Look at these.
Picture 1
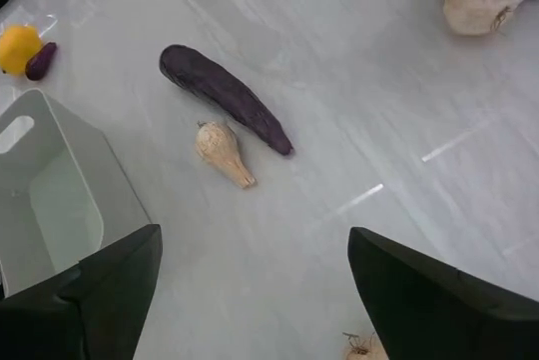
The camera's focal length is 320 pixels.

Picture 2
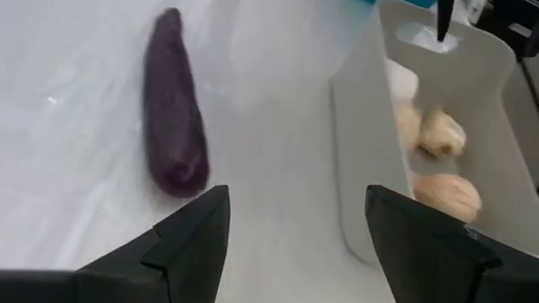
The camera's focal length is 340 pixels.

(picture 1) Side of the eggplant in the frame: left.
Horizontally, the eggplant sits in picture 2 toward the left.
